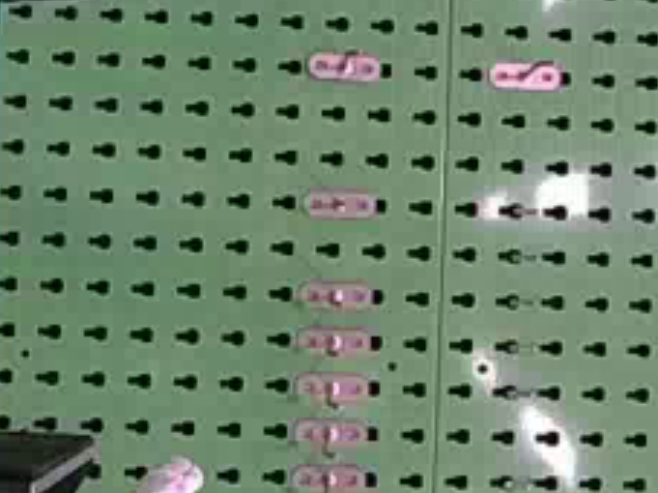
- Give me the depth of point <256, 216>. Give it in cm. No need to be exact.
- About 70 centimetres.
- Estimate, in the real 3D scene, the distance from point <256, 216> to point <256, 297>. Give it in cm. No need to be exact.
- About 9 centimetres.
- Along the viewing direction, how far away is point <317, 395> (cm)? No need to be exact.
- About 70 centimetres.
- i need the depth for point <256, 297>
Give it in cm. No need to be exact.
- About 70 centimetres.
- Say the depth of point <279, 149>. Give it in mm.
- About 691 millimetres.
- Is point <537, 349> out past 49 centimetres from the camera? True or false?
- True.
